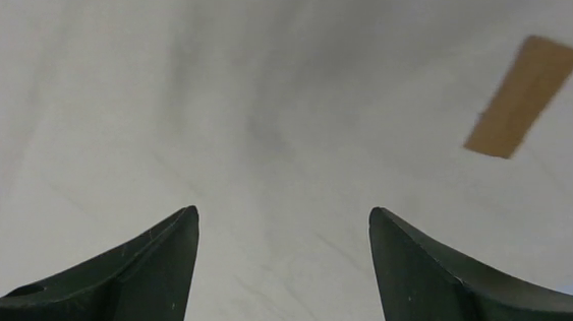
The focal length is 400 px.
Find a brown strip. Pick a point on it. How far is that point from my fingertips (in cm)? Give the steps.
Where the fingertips would meet: pixel (283, 218), depth ≈ 14.9 cm
Brown strip: pixel (545, 64), depth ≈ 16.4 cm
Ahead = object depth - fingertip depth = 16.4 - 14.9 = 1.5 cm
Right of the fingertips ≈ 10.8 cm
Down from the fingertips ≈ -6.2 cm
Distance = √(ahead² + right² + down²) = √(1.5² + 10.8² + (-6.2)²) = 12.5 cm
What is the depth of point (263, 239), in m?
0.25
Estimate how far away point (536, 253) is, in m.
0.23
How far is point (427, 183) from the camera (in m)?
0.21
